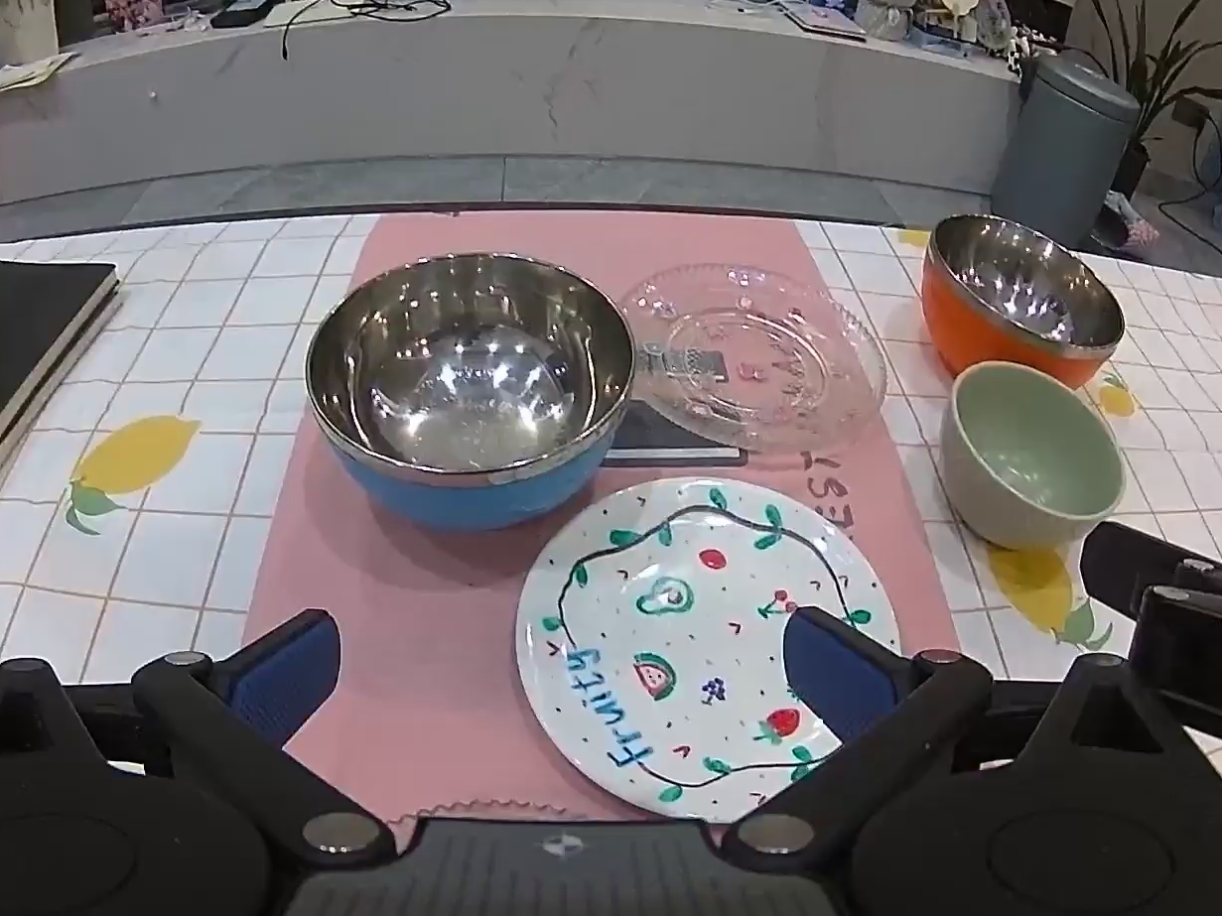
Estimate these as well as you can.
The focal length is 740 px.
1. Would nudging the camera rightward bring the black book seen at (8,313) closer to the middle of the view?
no
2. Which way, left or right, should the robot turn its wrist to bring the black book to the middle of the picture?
left
